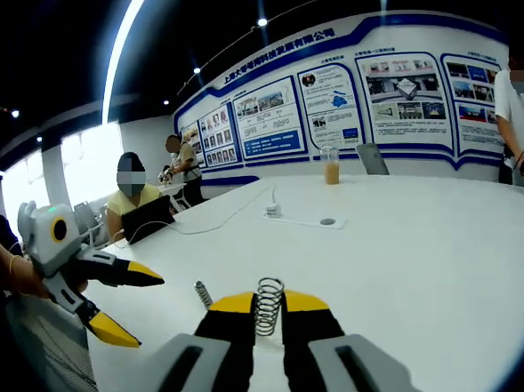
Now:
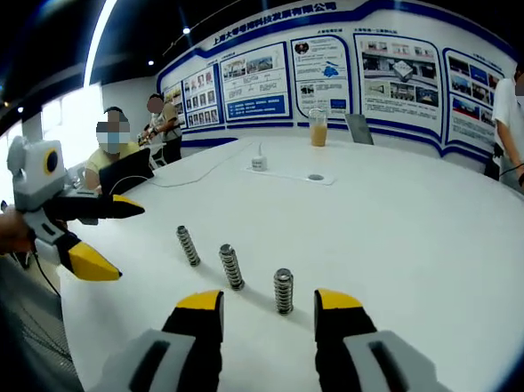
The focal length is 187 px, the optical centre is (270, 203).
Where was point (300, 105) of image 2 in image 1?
[314, 138]
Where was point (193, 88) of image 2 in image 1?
[209, 127]
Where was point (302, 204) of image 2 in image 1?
[313, 252]
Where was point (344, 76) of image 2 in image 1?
[353, 104]
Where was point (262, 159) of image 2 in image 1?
[276, 207]
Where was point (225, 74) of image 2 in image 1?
[239, 112]
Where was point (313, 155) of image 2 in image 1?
[326, 195]
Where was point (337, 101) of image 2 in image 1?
[349, 131]
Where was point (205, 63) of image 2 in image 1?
[219, 102]
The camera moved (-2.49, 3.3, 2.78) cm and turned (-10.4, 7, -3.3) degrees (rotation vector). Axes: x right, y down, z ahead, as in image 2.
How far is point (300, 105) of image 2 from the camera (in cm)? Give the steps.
Match in image 1: (314, 138)
Lens distortion: too large to triangulate
Estimated depth ~ 204.4 cm
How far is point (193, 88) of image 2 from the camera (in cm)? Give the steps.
Match in image 1: (209, 127)
Lens distortion: too large to triangulate
Estimated depth ~ 284.6 cm
